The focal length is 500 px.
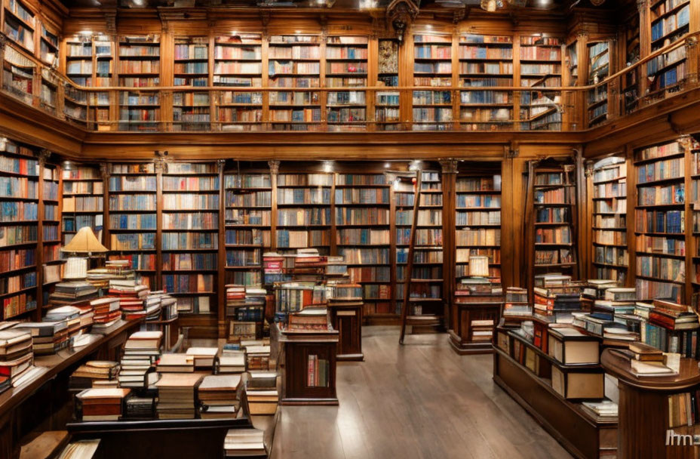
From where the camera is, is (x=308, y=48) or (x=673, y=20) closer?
(x=673, y=20)

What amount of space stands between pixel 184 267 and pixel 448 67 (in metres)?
4.98

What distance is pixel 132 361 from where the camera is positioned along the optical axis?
95.7 inches

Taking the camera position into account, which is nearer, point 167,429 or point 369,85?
point 167,429

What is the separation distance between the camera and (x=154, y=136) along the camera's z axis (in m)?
6.85

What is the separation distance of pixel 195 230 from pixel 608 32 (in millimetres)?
6800

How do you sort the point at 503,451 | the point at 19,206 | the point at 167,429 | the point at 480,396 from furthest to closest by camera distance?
1. the point at 19,206
2. the point at 480,396
3. the point at 503,451
4. the point at 167,429

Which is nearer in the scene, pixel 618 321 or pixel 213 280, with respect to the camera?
pixel 618 321

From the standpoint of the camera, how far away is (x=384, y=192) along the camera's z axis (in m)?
7.46

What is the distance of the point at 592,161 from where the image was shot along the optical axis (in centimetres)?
694

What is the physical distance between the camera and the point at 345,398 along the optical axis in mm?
4227

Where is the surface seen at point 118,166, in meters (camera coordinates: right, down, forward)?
(-3.31, -0.90, 7.18)

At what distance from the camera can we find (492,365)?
5309 mm

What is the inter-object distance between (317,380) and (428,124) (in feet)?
14.8

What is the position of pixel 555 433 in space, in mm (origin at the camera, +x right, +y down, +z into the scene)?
(1372, 1362, 3352)

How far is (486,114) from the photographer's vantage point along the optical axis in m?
7.65

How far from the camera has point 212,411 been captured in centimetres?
196

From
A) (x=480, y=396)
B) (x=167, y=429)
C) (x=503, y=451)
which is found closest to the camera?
(x=167, y=429)

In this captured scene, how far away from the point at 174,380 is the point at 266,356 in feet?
4.82

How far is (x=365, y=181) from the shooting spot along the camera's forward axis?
752cm

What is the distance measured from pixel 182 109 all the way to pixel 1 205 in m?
2.84

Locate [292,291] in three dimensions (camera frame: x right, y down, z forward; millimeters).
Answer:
(-513, 553, 4461)

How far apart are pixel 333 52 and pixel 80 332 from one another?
19.3 ft
